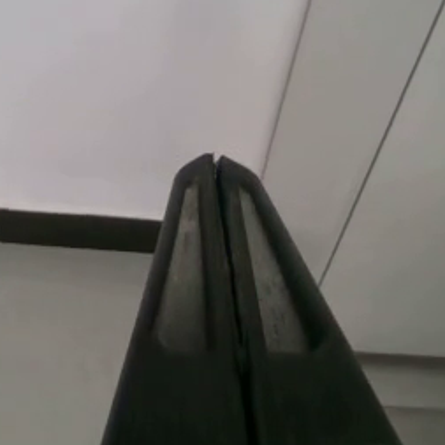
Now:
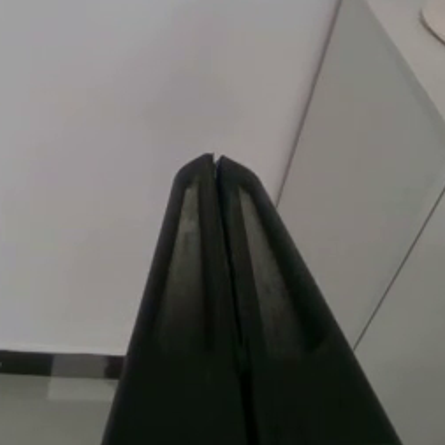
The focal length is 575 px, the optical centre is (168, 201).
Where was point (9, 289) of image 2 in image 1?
[9, 123]
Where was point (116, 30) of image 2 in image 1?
out of view
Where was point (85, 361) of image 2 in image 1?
[93, 227]
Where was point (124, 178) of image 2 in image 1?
out of view
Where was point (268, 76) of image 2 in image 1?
out of view
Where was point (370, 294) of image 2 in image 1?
out of view
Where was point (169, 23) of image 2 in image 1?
out of view
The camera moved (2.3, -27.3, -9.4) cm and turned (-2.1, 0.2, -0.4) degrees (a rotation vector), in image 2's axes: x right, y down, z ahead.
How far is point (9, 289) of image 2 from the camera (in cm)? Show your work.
Match in image 1: (9, 123)
Lens distortion: small
Corrected for the turn = (9, 123) rotated by (2.1, -0.2, 0.4) degrees = (7, 100)
Disparity in y = 100 - 289 = -189 px
Pixels from centre = 100 - 201 = -101 px
Depth = (focal length × move down - pixels from centre × move ahead) / disparity = (575 × (-27.3) - (-101) × (-9.4)) / (-189) = (-15697.5 - 949.4) / (-189) = -16646.9 / (-189) = 88.1 cm
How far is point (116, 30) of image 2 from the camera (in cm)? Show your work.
Match in image 1: out of view, so can't triangulate
Estimated depth ≈ 62.5 cm
